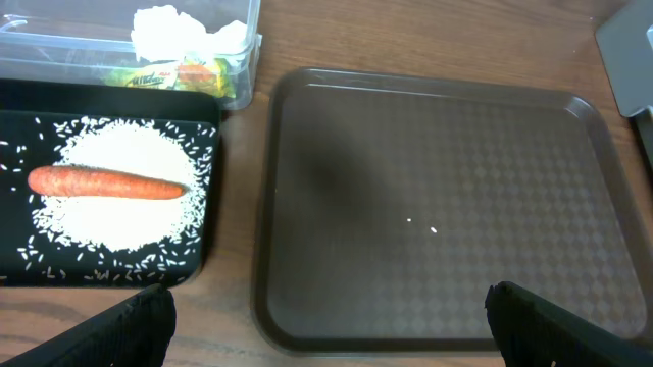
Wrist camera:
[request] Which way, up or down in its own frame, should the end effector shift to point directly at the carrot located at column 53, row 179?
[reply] down
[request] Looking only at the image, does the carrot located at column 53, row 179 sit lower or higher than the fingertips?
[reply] higher
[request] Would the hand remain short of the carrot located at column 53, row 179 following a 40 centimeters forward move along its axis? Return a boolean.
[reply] false
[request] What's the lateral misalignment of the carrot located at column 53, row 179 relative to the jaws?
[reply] 24.6 centimeters left
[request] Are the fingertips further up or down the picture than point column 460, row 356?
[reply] up
